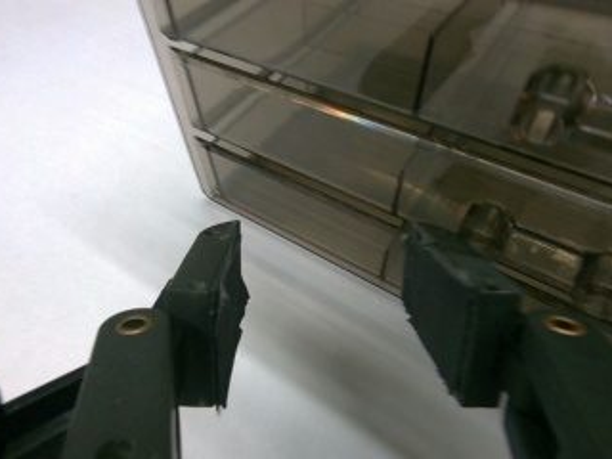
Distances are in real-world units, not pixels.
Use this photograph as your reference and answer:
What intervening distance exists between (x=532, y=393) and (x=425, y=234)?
0.137 feet

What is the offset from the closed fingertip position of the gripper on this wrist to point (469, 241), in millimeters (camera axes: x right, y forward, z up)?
(32, -21, 4)

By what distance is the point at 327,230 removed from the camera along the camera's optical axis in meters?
0.141

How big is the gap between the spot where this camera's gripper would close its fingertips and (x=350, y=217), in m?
0.021

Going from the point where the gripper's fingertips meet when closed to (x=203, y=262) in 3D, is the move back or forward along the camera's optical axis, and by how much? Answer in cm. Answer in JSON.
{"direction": "back", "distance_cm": 3.5}

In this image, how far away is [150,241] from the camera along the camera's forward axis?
0.162 metres

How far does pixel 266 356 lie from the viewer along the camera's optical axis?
0.437 feet

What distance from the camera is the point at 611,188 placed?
0.253ft

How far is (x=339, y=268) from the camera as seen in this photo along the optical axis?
0.498 feet

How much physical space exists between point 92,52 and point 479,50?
0.835ft

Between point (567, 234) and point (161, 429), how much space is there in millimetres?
86

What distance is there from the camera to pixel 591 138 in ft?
0.226

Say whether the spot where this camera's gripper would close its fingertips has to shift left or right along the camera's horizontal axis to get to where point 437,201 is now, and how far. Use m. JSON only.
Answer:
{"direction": "right", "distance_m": 0.028}

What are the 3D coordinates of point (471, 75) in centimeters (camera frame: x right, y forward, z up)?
(3.0, 7.8, 2.8)

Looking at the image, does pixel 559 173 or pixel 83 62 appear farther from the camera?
pixel 83 62

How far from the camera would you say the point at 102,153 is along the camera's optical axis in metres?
0.195

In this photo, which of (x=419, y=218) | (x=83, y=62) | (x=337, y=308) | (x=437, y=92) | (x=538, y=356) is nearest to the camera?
(x=538, y=356)

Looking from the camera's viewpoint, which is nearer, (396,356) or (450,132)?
(450,132)

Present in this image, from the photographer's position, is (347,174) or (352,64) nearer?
(352,64)

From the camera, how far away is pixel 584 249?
8.9cm

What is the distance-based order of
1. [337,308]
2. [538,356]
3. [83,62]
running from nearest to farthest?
1. [538,356]
2. [337,308]
3. [83,62]

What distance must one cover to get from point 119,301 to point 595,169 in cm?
14.3

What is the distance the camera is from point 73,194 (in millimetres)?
179

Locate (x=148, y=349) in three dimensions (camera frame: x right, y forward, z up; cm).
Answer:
(-2.3, 6.0, -1.8)

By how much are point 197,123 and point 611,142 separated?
11.5cm

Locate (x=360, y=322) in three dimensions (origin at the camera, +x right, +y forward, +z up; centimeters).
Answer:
(1.8, 13.9, -3.1)

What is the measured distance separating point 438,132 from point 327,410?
84 millimetres
